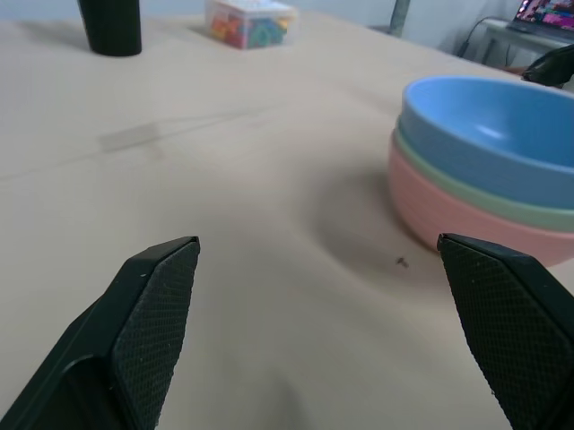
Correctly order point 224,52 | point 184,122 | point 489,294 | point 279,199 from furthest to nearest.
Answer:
point 224,52
point 184,122
point 279,199
point 489,294

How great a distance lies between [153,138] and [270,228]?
154 mm

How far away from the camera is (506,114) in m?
0.254

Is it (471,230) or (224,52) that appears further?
(224,52)

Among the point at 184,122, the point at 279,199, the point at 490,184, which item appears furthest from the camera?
the point at 184,122

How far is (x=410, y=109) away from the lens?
0.192 meters

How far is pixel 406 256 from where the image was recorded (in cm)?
22.7

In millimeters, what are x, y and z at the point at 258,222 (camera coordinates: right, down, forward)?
(-19, 4, 239)

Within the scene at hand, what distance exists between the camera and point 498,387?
7.4 cm

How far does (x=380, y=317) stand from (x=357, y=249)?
52mm

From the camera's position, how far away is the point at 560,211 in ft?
0.519

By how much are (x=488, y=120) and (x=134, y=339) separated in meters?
0.279

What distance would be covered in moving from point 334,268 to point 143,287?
0.517 ft

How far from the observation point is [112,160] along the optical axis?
0.280 metres

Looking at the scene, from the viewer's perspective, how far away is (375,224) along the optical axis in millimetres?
249

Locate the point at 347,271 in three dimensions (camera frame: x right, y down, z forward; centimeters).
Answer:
(3.6, 3.3, 21.2)

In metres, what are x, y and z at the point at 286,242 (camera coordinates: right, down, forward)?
(0.000, 0.016, 0.227)

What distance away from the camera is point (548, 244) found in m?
0.168

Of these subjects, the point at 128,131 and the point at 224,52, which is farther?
the point at 224,52

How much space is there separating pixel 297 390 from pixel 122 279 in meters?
0.110

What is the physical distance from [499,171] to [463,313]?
97 mm

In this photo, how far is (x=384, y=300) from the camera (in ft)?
0.648

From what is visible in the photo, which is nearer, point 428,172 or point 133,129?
point 428,172
